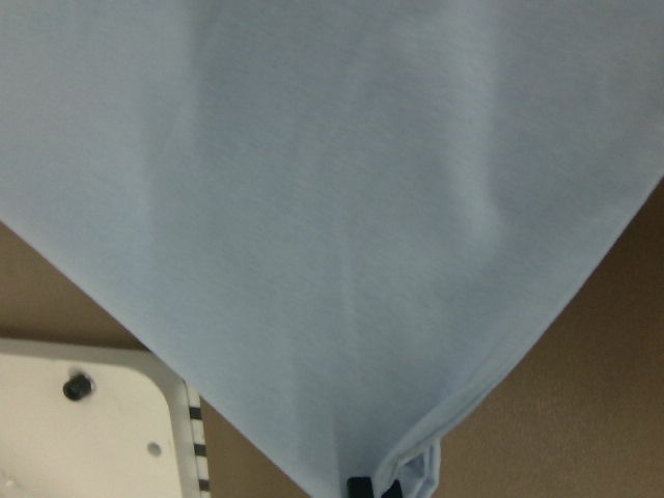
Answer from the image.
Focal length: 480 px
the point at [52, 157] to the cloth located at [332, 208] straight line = 4 inches.
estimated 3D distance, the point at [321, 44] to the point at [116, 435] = 8 inches.
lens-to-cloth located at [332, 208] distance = 7 inches.
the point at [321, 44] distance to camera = 6 inches.
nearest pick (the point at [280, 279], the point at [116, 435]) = The point at [280, 279].
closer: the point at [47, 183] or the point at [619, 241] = The point at [619, 241].
